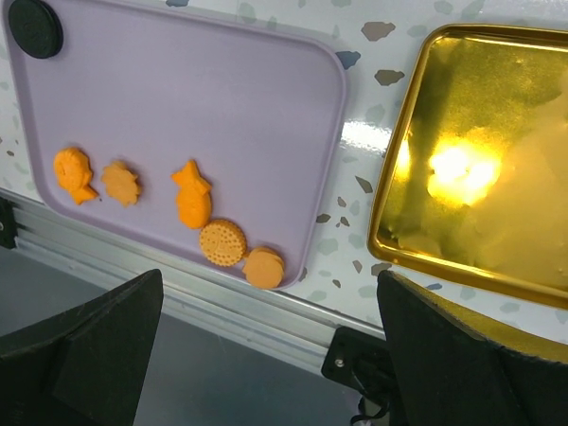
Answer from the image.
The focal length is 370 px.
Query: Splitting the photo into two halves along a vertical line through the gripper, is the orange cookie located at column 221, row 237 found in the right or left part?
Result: left
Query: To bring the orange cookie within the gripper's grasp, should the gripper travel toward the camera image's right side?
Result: no
